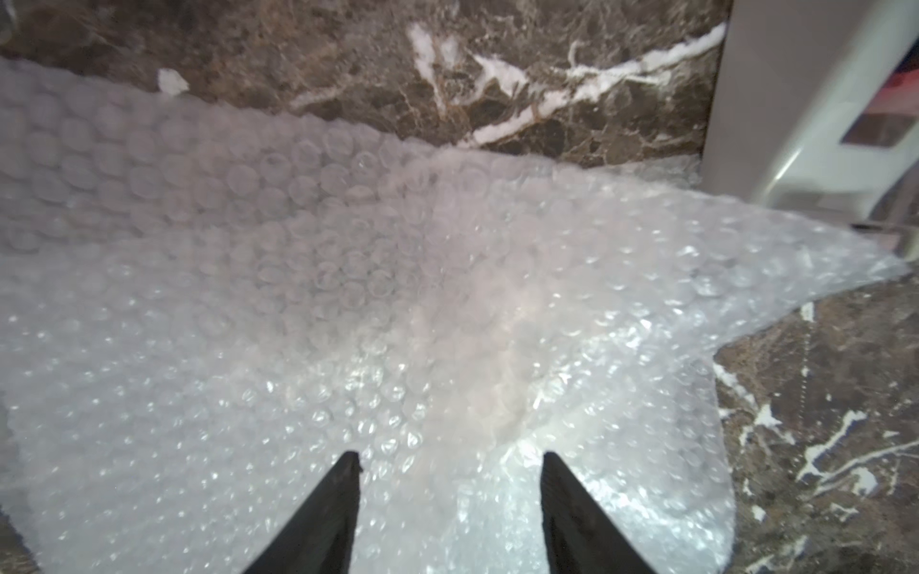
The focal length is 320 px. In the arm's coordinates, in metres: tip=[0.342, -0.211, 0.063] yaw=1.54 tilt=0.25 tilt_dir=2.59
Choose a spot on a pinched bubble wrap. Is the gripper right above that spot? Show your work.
Pinched bubble wrap: pixel (282, 290)
Where the gripper would land: (434, 379)
Error right in the picture ≈ -0.058 m
Error up in the picture ≈ 0.040 m
Picture right, in the arm's axes = (cos(yaw), sin(yaw)) = (cos(1.54), sin(1.54)) = (0.031, 1.000)
Picture up, in the arm's axes = (-sin(yaw), cos(yaw)) = (-1.000, 0.031)
Move = error right × picture right + error up × picture up = -0.058 × (0.031, 1.000) + 0.040 × (-1.000, 0.031) = (-0.042, -0.057) m
New position = tip + move = (0.342, -0.211) + (-0.042, -0.057) = (0.300, -0.268) m
Distance to move = √((-0.042)² + (-0.057)²) = 0.071 m
Lined up (within 0.02 m)? 0.071 ≥ 0.02, so no
